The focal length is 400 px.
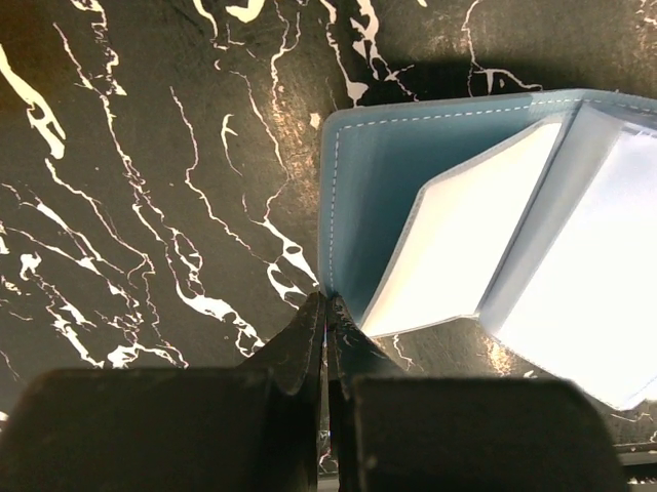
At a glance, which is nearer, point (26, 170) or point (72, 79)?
point (72, 79)

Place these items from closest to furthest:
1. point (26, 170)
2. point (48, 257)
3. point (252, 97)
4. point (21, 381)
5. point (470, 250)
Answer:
point (470, 250) < point (252, 97) < point (26, 170) < point (48, 257) < point (21, 381)

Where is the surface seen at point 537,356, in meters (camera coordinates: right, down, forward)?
(0.080, 0.041, 0.153)

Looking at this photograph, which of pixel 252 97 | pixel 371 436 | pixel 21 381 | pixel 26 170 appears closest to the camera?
pixel 371 436

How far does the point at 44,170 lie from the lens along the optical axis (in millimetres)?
191

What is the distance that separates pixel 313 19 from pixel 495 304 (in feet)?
0.426

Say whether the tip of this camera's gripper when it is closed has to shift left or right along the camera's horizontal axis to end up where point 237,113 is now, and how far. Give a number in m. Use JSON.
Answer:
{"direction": "left", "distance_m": 0.037}

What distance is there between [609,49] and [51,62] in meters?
0.219

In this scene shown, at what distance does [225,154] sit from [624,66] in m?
0.163

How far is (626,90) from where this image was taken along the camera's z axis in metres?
0.153

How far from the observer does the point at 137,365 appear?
0.260 metres

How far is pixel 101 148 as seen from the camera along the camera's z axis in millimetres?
183

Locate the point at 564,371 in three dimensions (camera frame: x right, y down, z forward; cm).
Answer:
(8.8, 4.6, 14.9)

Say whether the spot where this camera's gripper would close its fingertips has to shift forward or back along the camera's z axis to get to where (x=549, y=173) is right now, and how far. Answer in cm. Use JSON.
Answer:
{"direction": "back", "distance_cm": 2.4}

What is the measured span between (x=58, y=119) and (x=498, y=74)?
18.9cm

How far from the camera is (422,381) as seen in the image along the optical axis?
3.3 centimetres

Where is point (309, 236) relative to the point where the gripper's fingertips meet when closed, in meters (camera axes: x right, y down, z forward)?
(-0.008, -0.026, 0.050)

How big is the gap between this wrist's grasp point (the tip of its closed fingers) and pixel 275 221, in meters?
0.062

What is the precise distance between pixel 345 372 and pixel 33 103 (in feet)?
0.615

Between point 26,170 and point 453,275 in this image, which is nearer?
point 453,275

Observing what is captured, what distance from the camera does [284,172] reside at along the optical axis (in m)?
0.182

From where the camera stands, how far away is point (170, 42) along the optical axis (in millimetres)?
157

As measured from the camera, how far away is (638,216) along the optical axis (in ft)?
0.371

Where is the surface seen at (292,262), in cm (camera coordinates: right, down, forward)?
(-2.0, 0.7, 20.8)

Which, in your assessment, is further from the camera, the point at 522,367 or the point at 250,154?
the point at 522,367

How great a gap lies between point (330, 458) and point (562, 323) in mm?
114

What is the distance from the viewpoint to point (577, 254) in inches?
4.97
